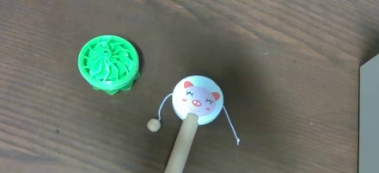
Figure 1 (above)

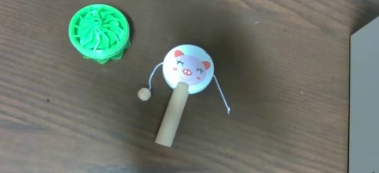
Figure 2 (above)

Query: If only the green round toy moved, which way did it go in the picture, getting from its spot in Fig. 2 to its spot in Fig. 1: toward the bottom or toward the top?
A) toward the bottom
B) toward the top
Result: A
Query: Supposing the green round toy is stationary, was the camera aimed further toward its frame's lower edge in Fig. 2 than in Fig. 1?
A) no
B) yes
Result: B
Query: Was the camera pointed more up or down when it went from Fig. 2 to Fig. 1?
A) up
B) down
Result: A
